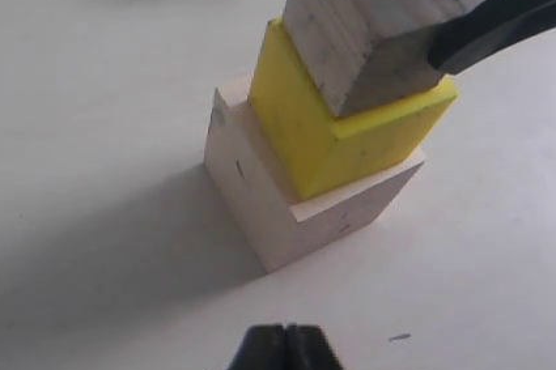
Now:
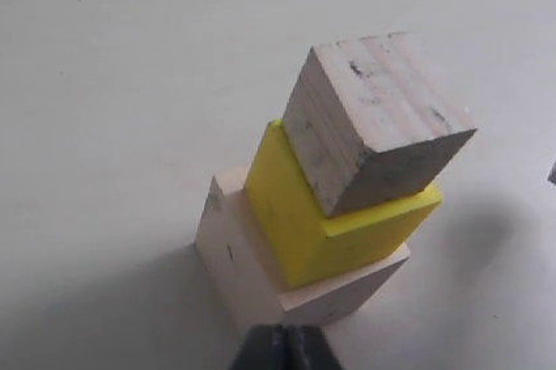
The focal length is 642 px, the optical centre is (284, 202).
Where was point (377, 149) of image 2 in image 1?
[385, 35]
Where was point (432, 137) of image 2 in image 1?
[444, 20]
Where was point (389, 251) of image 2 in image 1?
[403, 155]
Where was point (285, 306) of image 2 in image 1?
[299, 218]
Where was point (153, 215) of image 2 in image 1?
[159, 136]
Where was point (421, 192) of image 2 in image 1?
[436, 87]
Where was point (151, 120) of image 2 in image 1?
[149, 38]
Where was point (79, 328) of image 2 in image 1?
[92, 253]
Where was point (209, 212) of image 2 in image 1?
[215, 127]
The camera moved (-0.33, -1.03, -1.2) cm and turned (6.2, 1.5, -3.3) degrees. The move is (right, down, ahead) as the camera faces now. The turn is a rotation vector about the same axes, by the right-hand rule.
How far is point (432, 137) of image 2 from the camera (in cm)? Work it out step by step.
In image 1: (444, 20)
Lens distortion: small
Corrected for the turn = (444, 20) rotated by (-6.2, -1.5, 3.3) degrees = (431, 103)
Disparity in y = 103 - 137 = -34 px
Pixels from centre = 103 - 202 = -99 px
Depth = (focal length * move down - pixels from centre * move ahead) / disparity = (642 * (-1.03) - (-99) * (-1.2)) / (-34) = (-661.26 - 118.8) / (-34) = -780.06 / (-34) = 22.9 cm
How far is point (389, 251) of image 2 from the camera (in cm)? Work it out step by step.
In image 1: (403, 155)
Lens distortion: small
Corrected for the turn = (403, 155) rotated by (-6.2, -1.5, 3.3) degrees = (386, 231)
Disparity in y = 231 - 251 = -20 px
Pixels from centre = 231 - 202 = 29 px
Depth = (focal length * move down - pixels from centre * move ahead) / disparity = (642 * (-1.03) - 29 * (-1.2)) / (-20) = (-661.26 - (-34.8)) / (-20) = -626.46 / (-20) = 31.3 cm
